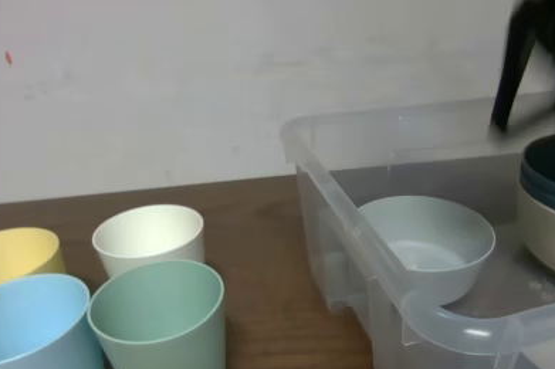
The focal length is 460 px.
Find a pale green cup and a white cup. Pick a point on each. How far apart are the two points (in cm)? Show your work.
Pale green cup: at (156, 314), depth ≈ 31.0 cm
White cup: at (154, 234), depth ≈ 36.5 cm
Offset in the image plane ≈ 5.9 cm
Depth offset = 36.5 − 31.0 = 5.5 cm
Total distance = √(offset in the image plane² + depth offset²) = √(5.9² + 5.5²) = 8.1 cm
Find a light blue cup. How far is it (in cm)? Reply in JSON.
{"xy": [4, 341], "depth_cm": 28.2}
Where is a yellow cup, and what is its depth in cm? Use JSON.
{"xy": [12, 253], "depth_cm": 33.6}
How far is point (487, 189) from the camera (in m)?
0.45
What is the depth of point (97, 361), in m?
0.28
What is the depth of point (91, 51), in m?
0.51
